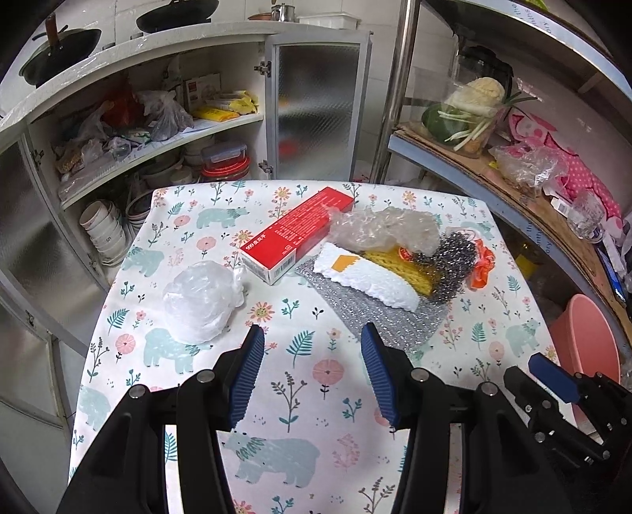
<question>A point further along the ray from the orange crumpled wrapper past the white foam block seen at 367,276 lies on which side of the white foam block seen at 367,276, right or left?</question>
<answer>left</answer>
<question>Sweeping your eyes across this photo in one direction, from which side, left or right, should you start so that the white foam block seen at 367,276 is seen before the orange crumpled wrapper?</question>
<answer>left</answer>
